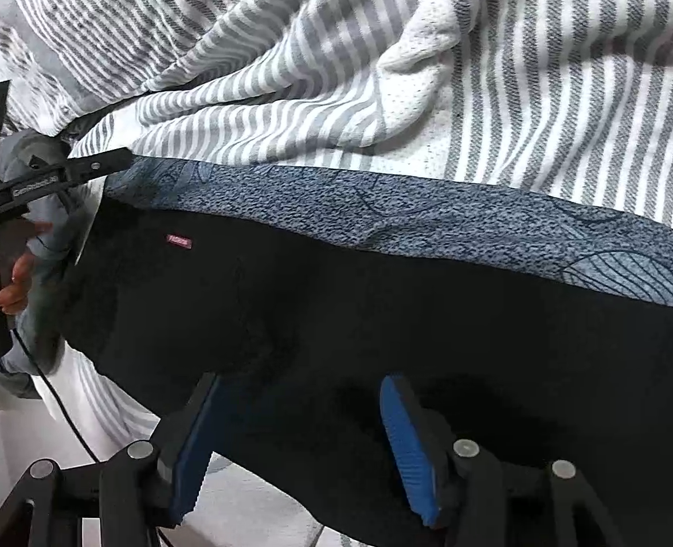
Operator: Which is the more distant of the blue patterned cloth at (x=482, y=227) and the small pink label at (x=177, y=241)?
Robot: small pink label
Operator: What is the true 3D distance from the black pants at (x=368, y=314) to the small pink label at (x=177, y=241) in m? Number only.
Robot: 0.147
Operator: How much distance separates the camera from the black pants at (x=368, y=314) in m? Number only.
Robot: 0.181
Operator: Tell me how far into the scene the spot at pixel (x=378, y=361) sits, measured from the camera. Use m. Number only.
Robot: 0.173
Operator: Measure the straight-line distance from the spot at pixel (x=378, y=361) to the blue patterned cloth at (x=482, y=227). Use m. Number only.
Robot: 0.085
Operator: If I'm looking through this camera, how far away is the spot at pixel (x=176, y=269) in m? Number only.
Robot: 0.233
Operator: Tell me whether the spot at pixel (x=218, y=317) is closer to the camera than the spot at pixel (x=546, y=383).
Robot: No
